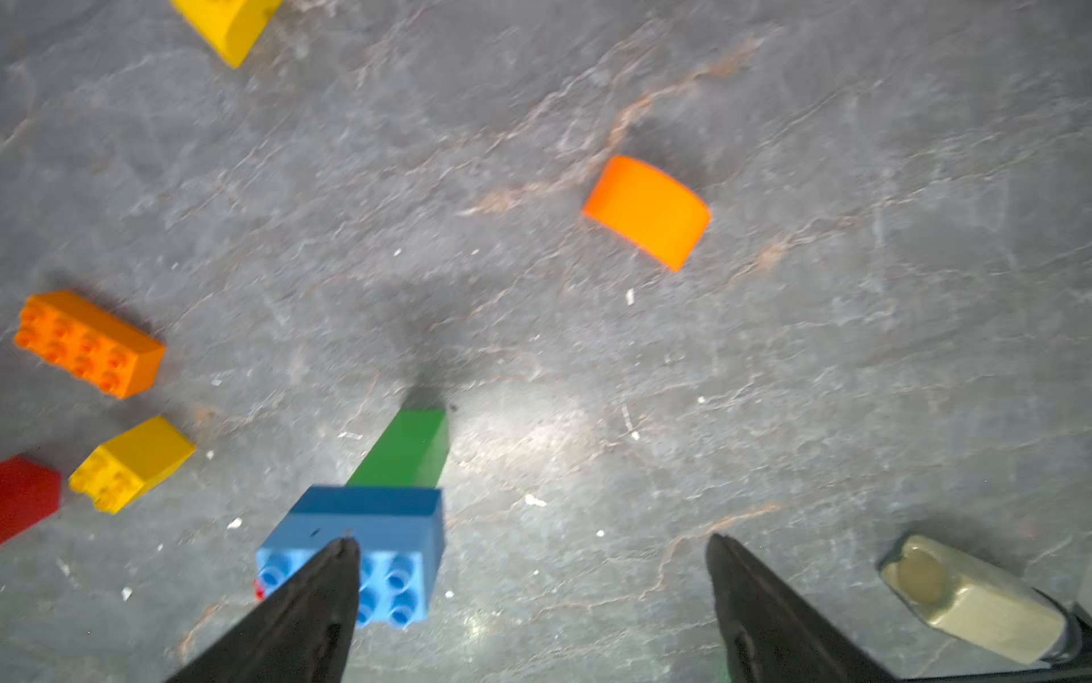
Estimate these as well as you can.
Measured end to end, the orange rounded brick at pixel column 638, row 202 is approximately 6.0 centimeters.
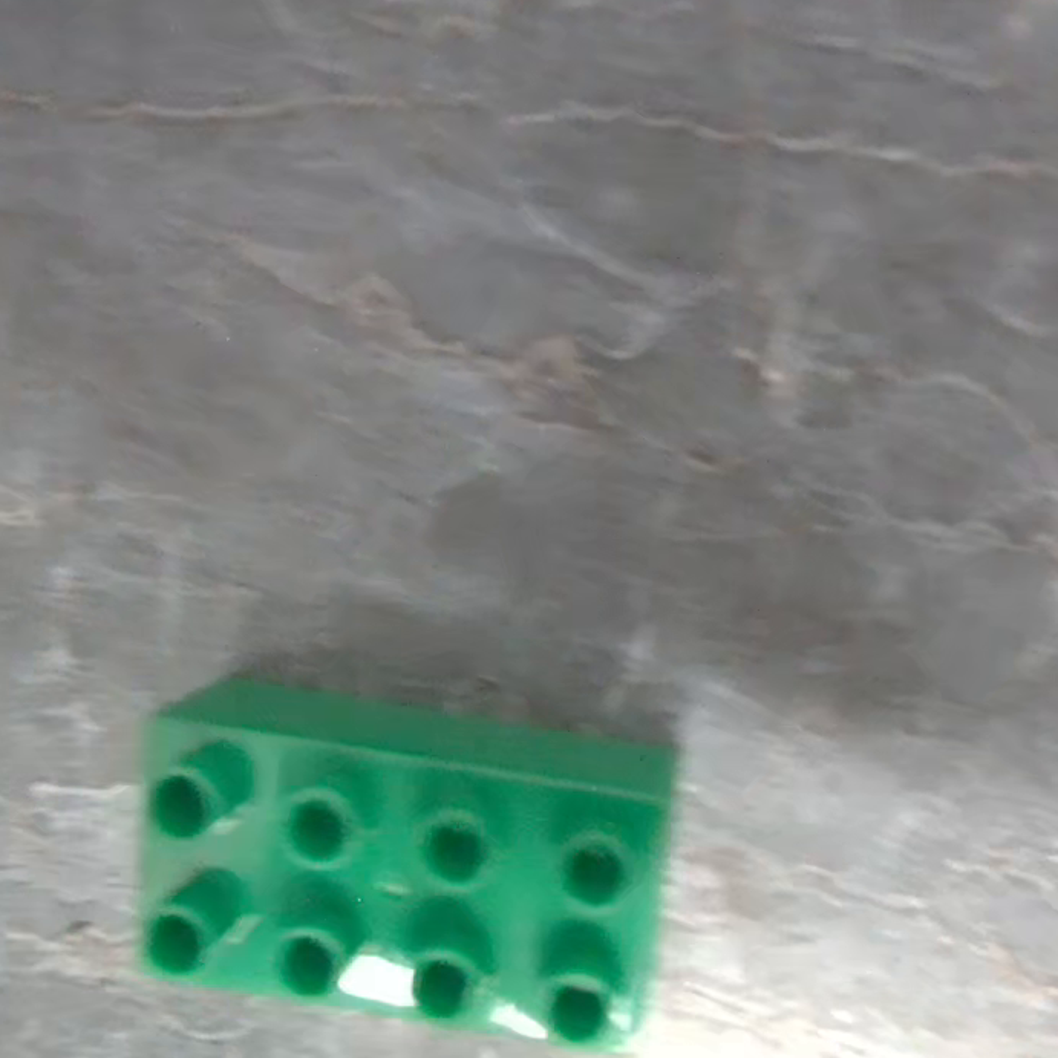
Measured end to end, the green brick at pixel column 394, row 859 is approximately 6.0 centimeters.
